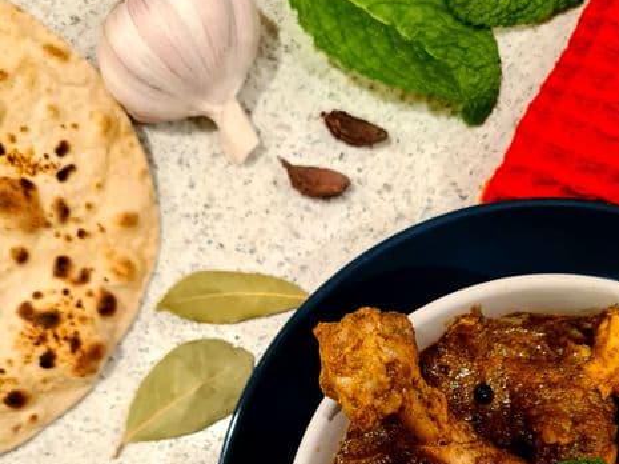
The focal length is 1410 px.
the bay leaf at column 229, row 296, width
Around 0.016 m across.
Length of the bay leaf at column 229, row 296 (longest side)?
Approximately 0.047 m.
